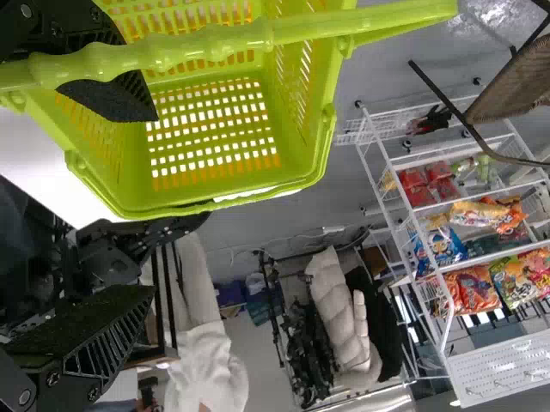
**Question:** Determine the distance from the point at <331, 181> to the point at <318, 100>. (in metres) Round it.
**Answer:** 2.24 m

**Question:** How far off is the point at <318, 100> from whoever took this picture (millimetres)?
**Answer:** 326 mm

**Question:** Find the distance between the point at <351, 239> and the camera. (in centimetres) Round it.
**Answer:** 383 cm

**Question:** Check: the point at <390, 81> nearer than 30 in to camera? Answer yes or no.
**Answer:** no

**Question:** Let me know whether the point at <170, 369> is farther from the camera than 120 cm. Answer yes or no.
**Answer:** yes

